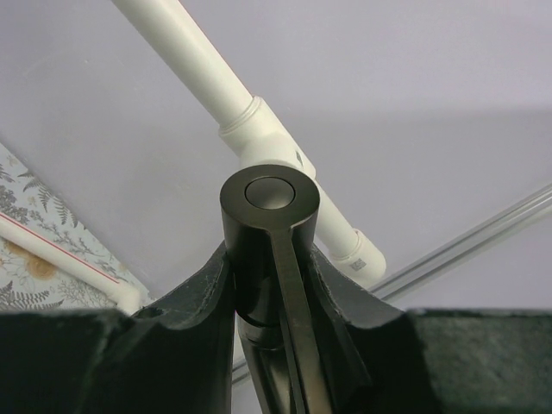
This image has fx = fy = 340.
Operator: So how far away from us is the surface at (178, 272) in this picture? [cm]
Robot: It's about 61.2 centimeters away.
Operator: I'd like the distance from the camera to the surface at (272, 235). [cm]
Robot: Somewhere near 9.8 centimeters.
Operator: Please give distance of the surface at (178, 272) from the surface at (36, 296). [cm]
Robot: Best guess: 22.3 centimeters.
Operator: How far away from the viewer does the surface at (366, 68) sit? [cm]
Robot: The surface at (366, 68) sits about 48.1 centimeters away.
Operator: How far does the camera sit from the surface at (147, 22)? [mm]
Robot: Roughly 157 millimeters from the viewpoint.
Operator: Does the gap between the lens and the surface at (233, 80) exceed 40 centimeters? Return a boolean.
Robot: False
